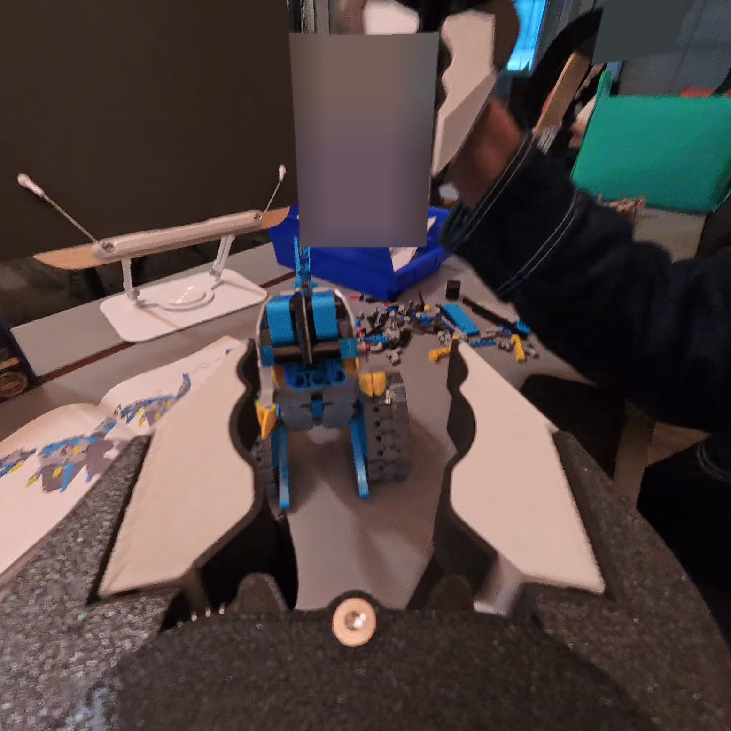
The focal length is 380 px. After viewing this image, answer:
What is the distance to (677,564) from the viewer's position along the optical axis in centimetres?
6.3

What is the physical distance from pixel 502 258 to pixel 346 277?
36.3 cm

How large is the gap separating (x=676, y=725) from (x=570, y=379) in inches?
18.67

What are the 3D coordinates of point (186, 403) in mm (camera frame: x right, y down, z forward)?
(-47, 10, 97)

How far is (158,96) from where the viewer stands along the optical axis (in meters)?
0.455

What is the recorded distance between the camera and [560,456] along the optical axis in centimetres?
8.3

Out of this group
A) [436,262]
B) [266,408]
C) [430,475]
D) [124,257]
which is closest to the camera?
[266,408]

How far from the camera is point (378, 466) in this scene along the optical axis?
31.6 cm

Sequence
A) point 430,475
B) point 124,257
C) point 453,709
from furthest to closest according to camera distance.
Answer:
point 124,257
point 430,475
point 453,709

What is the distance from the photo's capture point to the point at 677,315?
31.9 cm

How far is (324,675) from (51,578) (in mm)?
47

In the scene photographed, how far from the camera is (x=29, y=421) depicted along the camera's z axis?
0.391 meters

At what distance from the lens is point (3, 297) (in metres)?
2.030

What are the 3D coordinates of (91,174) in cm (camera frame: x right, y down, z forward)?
(-30.5, -21.2, 42.2)

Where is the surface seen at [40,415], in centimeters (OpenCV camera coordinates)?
(-34.9, 5.4, 39.7)

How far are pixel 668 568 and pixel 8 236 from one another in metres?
0.553

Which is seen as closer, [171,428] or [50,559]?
[50,559]

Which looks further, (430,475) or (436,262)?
(436,262)

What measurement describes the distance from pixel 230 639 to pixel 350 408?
0.244 m

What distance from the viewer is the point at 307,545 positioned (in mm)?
290

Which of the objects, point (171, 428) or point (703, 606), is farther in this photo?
point (171, 428)

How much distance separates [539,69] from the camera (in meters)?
2.496

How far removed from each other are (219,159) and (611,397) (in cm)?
55.6
